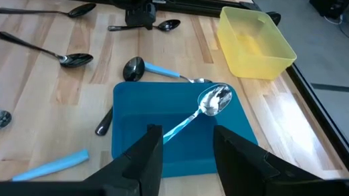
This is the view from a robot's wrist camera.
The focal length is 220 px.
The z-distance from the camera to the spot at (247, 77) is 47.3cm.
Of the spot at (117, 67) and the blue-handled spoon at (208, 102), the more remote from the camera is the spot at (117, 67).
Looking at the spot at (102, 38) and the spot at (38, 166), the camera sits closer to the spot at (38, 166).
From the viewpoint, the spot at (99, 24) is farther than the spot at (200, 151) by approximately 16.1cm.
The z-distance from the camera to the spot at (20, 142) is 28.9cm.
